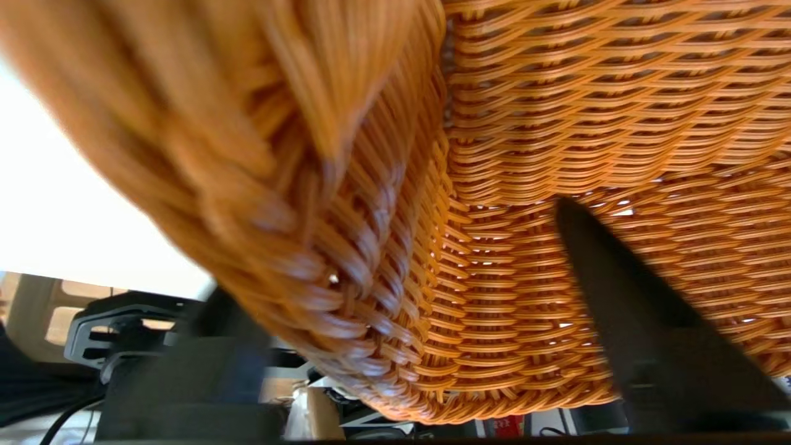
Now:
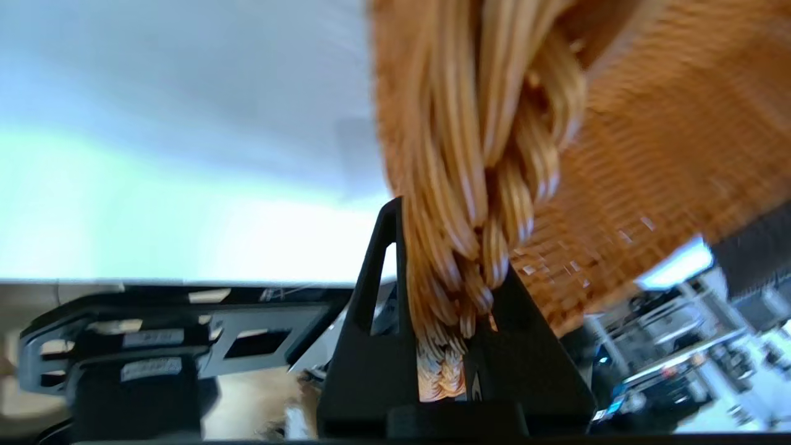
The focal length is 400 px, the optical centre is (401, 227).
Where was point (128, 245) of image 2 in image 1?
[191, 271]
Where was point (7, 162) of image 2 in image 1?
[103, 192]
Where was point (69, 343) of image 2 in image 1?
[116, 331]
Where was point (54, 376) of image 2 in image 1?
[97, 353]
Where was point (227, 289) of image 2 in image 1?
hidden
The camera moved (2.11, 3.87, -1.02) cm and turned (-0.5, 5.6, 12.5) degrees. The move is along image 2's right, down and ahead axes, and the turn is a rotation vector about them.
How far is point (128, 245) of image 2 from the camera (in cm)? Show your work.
Same point in image 1: (191, 271)
Lens distortion: small
Corrected for the turn = (191, 271) rotated by (0.5, -5.6, -12.5) degrees = (154, 321)
Shift in y = 321 - 245 = 76 px
Pixels from centre = 321 - 227 = 94 px
Depth = (focal length * move down - pixels from centre * move ahead) / shift = (400 * 3.87 - 94 * (-1.02)) / 76 = (1548 - (-95.88)) / 76 = 1643.88 / 76 = 21.6 cm
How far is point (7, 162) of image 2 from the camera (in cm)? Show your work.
Same point in image 1: (103, 192)
Lens distortion: small
Corrected for the turn = (103, 192) rotated by (0.5, -5.6, -12.5) degrees = (36, 261)
Shift in y = 261 - 162 = 99 px
Pixels from centre = 261 - 227 = 34 px
Depth = (focal length * move down - pixels from centre * move ahead) / shift = (400 * 3.87 - 34 * (-1.02)) / 99 = (1548 - (-34.68)) / 99 = 1582.68 / 99 = 16.0 cm
